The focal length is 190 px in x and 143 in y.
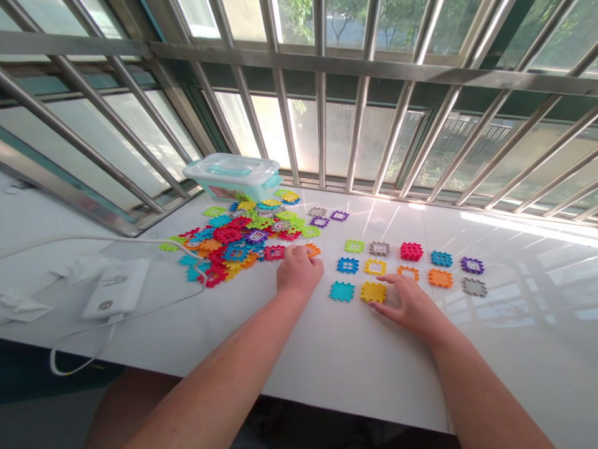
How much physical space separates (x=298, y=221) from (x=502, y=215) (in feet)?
2.40

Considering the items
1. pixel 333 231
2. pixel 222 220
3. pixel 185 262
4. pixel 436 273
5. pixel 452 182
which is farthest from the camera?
pixel 452 182

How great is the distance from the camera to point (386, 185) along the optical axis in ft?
2.32

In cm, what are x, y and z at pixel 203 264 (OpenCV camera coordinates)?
(-22.1, 12.9, 53.1)

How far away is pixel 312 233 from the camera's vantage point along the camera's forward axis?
0.56 m

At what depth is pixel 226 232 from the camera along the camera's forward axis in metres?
0.57

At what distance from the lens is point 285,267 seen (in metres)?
0.43

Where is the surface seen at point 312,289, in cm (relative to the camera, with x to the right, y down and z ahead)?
(3.0, 17.8, 40.3)

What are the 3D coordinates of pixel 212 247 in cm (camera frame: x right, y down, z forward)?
(-20.7, 7.5, 54.7)

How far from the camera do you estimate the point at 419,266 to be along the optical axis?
431 mm

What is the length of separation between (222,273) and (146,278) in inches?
6.25

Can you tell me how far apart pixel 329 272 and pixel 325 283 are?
0.121ft

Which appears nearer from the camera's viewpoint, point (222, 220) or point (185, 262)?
point (185, 262)

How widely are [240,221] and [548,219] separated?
3.423 feet

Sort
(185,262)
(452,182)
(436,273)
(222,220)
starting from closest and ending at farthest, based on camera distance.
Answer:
(436,273)
(185,262)
(222,220)
(452,182)

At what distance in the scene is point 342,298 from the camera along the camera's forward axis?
0.40 meters

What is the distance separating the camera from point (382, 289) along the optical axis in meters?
0.39

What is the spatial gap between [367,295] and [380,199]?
1.470ft

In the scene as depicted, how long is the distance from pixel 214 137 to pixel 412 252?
82.3cm

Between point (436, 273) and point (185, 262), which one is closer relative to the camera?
point (436, 273)

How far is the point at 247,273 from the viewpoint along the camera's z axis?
0.49m

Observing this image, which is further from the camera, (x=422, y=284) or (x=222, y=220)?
(x=222, y=220)

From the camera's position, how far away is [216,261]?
0.51 m
